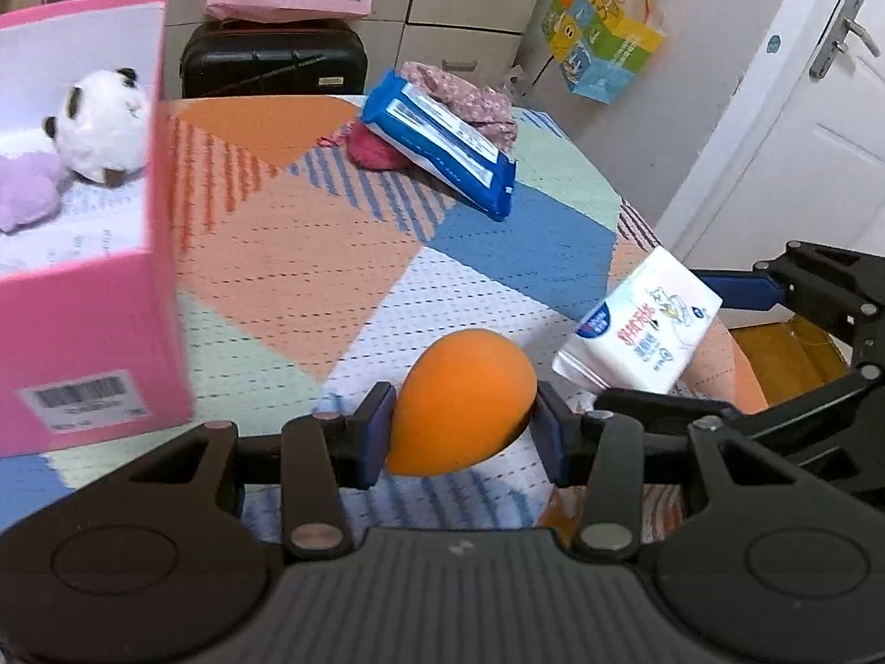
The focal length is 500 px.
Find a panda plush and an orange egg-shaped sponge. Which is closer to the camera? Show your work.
Panda plush: pixel (101, 127), depth ≈ 22.9 cm
Orange egg-shaped sponge: pixel (465, 399), depth ≈ 12.9 cm
Compare the depths: 12.9 < 22.9
Answer: orange egg-shaped sponge
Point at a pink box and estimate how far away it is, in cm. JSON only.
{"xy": [34, 348], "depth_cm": 11.4}
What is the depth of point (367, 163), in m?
0.342
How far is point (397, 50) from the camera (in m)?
1.081
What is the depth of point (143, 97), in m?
0.249
